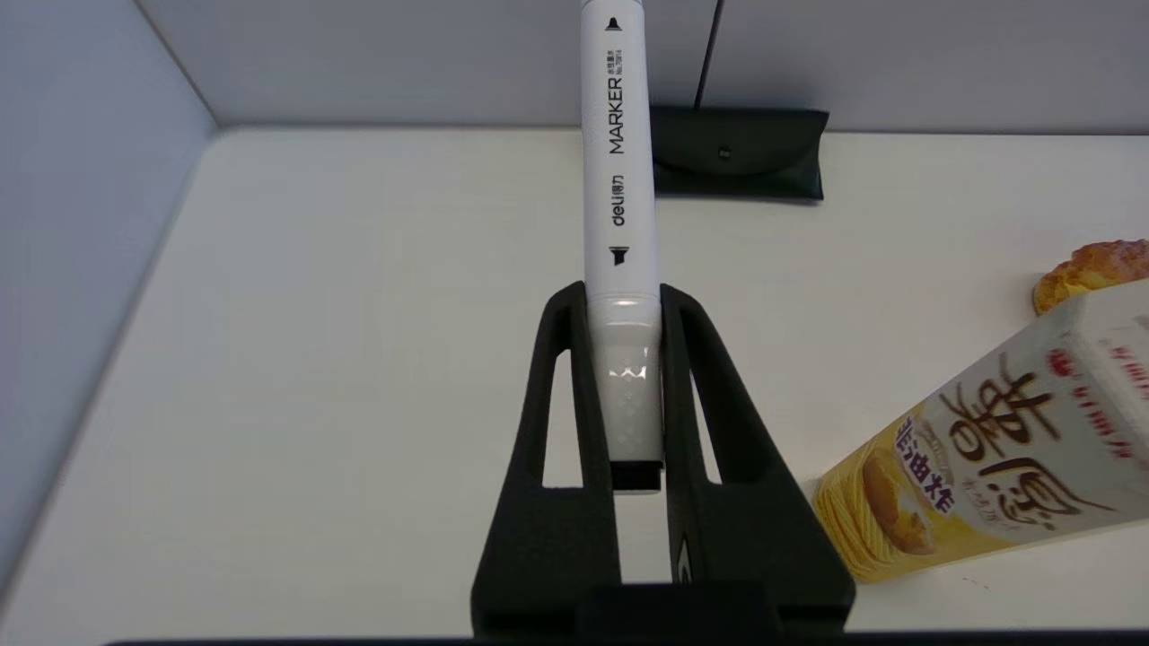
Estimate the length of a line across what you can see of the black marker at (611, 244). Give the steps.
True size ≈ 1.5 cm
Opposite edges: (584, 246), (656, 242)
Apparent size = √((656 − 584)² + (246 − 242)²) = 72 px
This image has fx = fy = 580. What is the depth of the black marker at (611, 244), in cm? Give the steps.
Distance from the camera = focal length × true size ÷ apparent size = 580 × 1.5 ÷ 72 = 12.1 cm
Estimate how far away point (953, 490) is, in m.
0.22
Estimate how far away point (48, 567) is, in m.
0.32
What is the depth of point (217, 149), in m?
0.49
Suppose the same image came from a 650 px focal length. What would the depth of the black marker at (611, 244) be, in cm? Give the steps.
Distance from the camera = focal length × true size ÷ apparent size = 650 × 1.5 ÷ 72 = 13.5 cm
